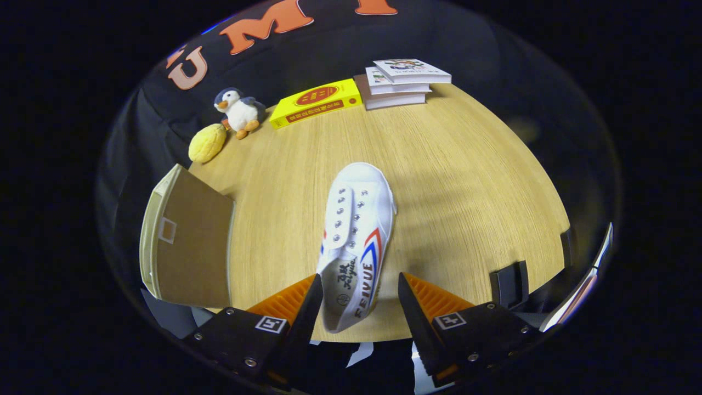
(1) What's farther from the viewpoint: the white canvas shoe seen at (357,241) or the wooden table seen at (449,181)? Reply in plain English.
Solution: In terms of distance to the camera, between the white canvas shoe seen at (357,241) and the wooden table seen at (449,181) the larger belongs to the wooden table.
(2) what is distance of the spot at (431,243) to the camera
Reply in plain English.
Solution: The z-distance from the camera to the spot at (431,243) is 21.5 cm.
(3) Figure out whether the penguin plush seen at (239,112) or the spot at (345,269) is nearer the camera. Reply in plain English.
Solution: Depth-wise, of the spot at (345,269) and the penguin plush seen at (239,112), the nearer is the spot at (345,269).
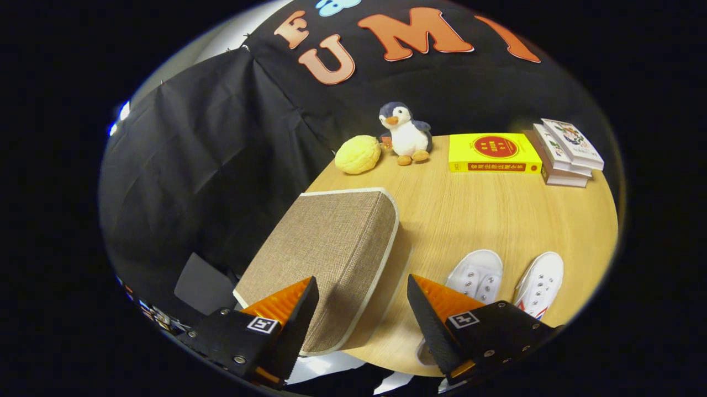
(4) What's farther from the viewpoint: the storage box seen at (331,248) or the spot at (282,206)? Reply in plain English.
Solution: In terms of distance to the camera, between the storage box seen at (331,248) and the spot at (282,206) the larger belongs to the spot at (282,206).
(5) what is distance of the spot at (405,125) to the camera
Reply in plain English.
Solution: The z-distance from the camera to the spot at (405,125) is 49.8 cm.
(6) Figure out whether the spot at (459,129) or the spot at (421,178) is nearer the camera. Reply in plain English.
Solution: Depth-wise, of the spot at (421,178) and the spot at (459,129), the nearer is the spot at (421,178).
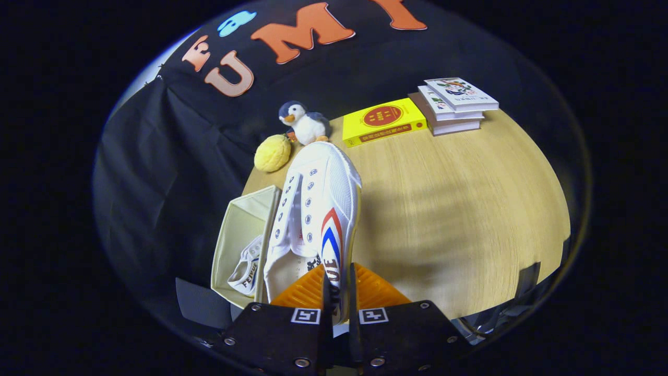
(7) What's farther from the viewpoint: the penguin plush seen at (305,124) or the open cream fabric storage box seen at (242,224)? Reply in plain English.
Solution: In terms of distance to the camera, between the penguin plush seen at (305,124) and the open cream fabric storage box seen at (242,224) the larger belongs to the penguin plush.
(8) what is distance of the yellow ball seen at (272,153) to the camera
Reply in plain English.
Solution: The z-distance from the camera to the yellow ball seen at (272,153) is 60.2 cm.
(9) Figure out whether the yellow book seen at (383,121) or the spot at (426,140) is nearer the camera. Reply in plain English.
Solution: Depth-wise, of the spot at (426,140) and the yellow book seen at (383,121), the nearer is the spot at (426,140).
